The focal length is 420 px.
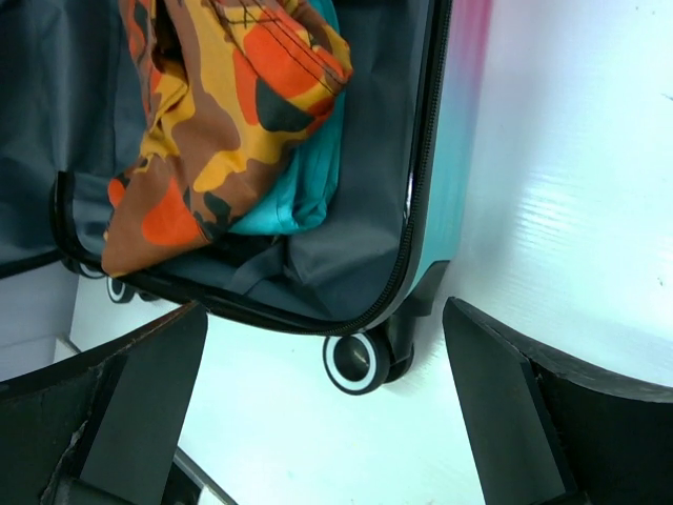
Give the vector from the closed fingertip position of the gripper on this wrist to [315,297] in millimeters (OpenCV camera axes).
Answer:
(-7, 8, 150)

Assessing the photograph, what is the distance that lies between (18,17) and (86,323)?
403mm

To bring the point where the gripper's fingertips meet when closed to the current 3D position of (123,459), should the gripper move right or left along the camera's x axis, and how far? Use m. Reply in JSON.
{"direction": "left", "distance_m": 0.042}

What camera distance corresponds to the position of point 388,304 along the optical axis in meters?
0.21

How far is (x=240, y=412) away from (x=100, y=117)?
34.5cm

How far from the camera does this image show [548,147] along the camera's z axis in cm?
27.4

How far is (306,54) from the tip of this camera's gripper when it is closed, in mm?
133

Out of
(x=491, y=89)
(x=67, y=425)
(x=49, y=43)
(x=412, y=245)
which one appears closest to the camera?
(x=67, y=425)

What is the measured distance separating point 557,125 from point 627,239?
0.09 m

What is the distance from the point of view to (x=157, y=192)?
0.33 meters

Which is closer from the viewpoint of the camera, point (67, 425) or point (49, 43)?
point (67, 425)

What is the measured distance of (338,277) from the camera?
1.058 ft

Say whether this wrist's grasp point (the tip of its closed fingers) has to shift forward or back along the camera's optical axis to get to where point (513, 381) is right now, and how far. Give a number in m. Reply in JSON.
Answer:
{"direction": "back", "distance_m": 0.058}

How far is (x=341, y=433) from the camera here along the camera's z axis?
1.192ft

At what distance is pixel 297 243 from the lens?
34.9 cm

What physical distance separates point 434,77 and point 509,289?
0.521 feet

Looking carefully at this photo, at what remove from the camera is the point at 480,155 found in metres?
0.30

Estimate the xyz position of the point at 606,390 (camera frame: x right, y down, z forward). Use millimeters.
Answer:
(46, 22, 69)

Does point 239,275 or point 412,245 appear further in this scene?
point 239,275

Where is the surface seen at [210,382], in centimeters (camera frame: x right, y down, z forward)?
(-13.6, 13.7, 46.2)

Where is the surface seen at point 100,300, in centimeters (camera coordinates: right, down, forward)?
(-33.7, 6.0, 60.3)

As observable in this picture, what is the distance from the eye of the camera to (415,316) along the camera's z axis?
0.28 meters

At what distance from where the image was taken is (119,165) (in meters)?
0.45

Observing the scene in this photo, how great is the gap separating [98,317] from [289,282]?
1.370 ft

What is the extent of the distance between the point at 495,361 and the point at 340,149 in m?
0.26

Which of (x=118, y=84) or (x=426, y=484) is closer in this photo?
(x=426, y=484)

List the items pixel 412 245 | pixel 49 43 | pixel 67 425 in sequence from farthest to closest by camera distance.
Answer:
pixel 49 43 → pixel 412 245 → pixel 67 425
